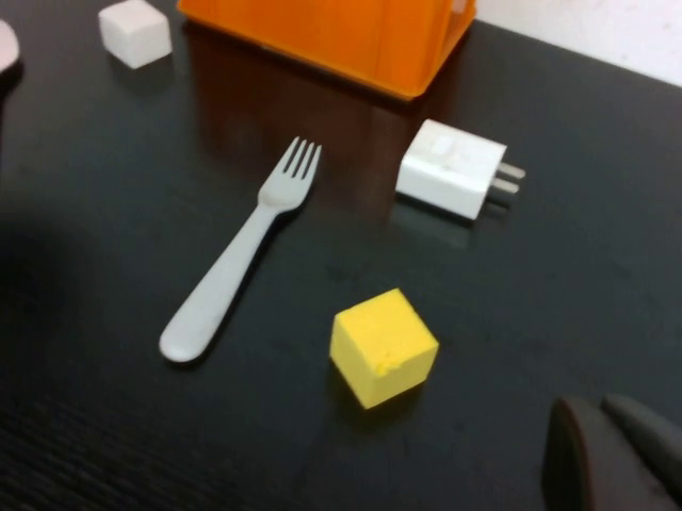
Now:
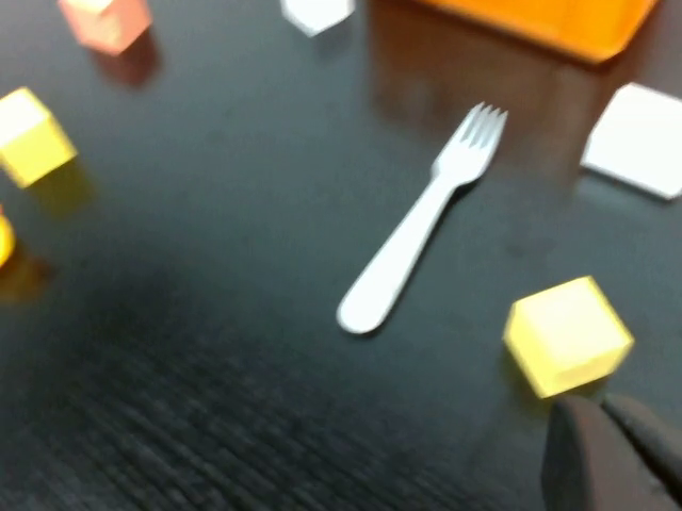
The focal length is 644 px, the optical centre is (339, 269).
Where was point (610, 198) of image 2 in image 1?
[421, 222]
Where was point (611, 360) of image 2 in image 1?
[422, 364]
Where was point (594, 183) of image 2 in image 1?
[406, 209]
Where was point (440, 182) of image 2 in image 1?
[263, 210]
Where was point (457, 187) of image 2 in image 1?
[279, 215]
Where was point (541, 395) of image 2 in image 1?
[365, 406]
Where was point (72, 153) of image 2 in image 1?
out of view
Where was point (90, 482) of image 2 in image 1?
out of view
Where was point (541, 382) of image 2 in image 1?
[362, 393]
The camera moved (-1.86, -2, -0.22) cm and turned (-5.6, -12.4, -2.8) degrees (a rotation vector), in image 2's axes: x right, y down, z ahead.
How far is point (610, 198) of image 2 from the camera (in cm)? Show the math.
Same point in image 1: (421, 222)
Lens distortion: small
Corrected for the turn = (421, 222) rotated by (5.6, 12.4, 2.8) degrees = (575, 161)
Shift in y = 161 - 198 = -37 px
Pixels from centre = 161 - 269 = -108 px
Depth = (focal length * move down - pixels from centre * move ahead) / shift = (644 * (-2) - (-108) * (-0.22)) / (-37) = (-1288 - 23.76) / (-37) = -1311.76 / (-37) = 35.5 cm
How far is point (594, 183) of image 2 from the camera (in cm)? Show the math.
Same point in image 1: (406, 209)
Lens distortion: small
Corrected for the turn = (406, 209) rotated by (5.6, 12.4, 2.8) degrees = (559, 147)
Shift in y = 147 - 183 = -36 px
Pixels from centre = 147 - 269 = -122 px
Depth = (focal length * move down - pixels from centre * move ahead) / shift = (644 * (-2) - (-122) * (-0.22)) / (-36) = (-1288 - 26.84) / (-36) = -1314.84 / (-36) = 36.5 cm
